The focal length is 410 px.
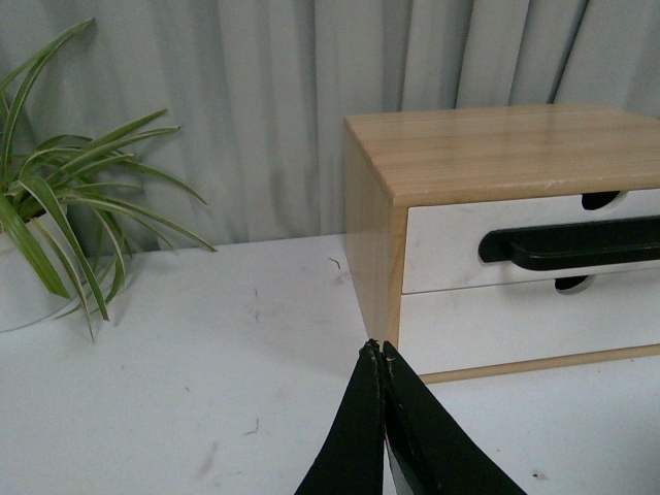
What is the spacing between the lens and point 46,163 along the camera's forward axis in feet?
1.643

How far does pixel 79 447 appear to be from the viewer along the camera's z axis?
14.03 inches

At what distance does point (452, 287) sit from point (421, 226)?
0.222 ft

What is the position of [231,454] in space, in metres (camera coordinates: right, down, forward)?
(-0.084, 0.171, 0.348)

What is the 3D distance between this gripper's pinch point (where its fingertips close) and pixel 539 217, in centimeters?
27.3

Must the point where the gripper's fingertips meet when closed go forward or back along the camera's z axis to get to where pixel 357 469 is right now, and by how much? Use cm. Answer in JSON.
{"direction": "back", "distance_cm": 3.9}

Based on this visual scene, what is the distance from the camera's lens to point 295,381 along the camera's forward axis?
417 millimetres

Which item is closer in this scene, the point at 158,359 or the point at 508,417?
the point at 508,417

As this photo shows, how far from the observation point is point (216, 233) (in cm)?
64.8

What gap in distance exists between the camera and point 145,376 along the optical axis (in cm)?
42.5

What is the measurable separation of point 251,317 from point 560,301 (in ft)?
1.102

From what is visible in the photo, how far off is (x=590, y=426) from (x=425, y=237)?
0.774 feet

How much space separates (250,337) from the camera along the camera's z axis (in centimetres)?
47.5

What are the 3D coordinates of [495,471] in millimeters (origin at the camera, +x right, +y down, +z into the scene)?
(25, 33, 62)

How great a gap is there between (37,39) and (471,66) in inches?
20.94

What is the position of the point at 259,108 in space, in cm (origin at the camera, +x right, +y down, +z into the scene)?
(-9.5, -19.4, 55.1)

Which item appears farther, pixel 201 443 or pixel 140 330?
pixel 140 330

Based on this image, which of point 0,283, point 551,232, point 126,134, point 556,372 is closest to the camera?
point 551,232

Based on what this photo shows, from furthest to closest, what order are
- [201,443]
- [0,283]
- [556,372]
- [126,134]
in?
[126,134] > [0,283] > [556,372] > [201,443]

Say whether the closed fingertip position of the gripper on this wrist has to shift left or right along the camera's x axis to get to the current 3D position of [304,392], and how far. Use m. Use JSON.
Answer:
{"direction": "left", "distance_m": 0.034}

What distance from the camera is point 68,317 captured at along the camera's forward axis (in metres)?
0.509

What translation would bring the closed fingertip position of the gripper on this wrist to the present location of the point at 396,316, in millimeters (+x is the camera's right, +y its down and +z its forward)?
(48, 32, 249)

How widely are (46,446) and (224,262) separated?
0.313m

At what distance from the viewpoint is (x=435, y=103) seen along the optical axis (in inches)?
22.47

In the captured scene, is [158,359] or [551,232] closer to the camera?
[551,232]

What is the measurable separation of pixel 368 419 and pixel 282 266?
1.760ft

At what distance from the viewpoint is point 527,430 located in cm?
36.1
